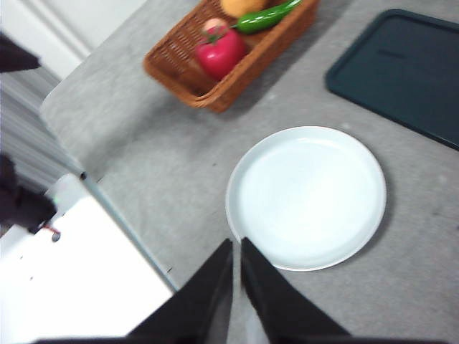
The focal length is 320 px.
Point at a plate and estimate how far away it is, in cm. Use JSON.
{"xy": [306, 190], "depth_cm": 39.7}
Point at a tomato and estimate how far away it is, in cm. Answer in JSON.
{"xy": [224, 49], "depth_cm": 46.8}
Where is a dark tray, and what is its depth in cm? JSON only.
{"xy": [399, 71], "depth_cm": 42.5}
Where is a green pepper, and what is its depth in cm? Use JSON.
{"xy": [251, 23], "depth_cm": 52.9}
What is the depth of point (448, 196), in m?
0.339
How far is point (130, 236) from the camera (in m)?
0.471
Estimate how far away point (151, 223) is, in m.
0.463
